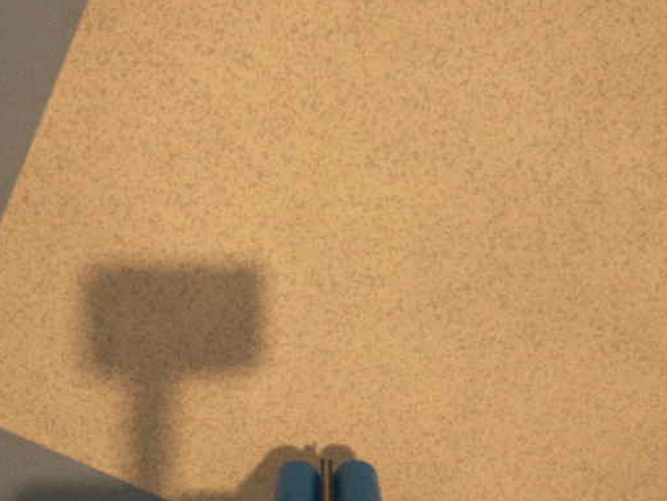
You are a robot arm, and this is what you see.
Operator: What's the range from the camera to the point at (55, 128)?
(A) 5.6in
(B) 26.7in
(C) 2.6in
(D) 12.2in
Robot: (A)
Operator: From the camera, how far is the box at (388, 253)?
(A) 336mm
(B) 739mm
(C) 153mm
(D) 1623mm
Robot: (C)
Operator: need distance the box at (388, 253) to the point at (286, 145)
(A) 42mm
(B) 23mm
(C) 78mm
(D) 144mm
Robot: (A)
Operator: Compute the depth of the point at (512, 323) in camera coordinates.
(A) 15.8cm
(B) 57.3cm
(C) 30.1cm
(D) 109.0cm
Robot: (A)
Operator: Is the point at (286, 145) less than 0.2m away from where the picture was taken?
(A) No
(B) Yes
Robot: (B)
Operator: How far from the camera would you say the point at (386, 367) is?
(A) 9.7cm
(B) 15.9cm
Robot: (B)
